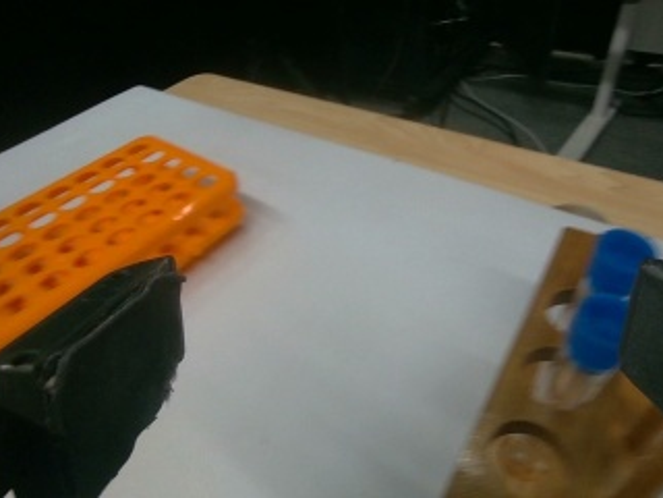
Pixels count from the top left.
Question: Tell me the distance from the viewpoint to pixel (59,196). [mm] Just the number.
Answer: 347

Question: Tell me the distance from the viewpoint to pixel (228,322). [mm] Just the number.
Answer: 289

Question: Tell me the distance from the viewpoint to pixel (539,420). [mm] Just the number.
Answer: 132

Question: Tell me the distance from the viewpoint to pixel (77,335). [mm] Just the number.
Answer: 62

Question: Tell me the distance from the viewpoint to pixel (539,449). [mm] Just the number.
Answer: 128

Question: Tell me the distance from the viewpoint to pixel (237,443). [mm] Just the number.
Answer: 231

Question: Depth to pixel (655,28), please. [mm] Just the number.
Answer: 1261

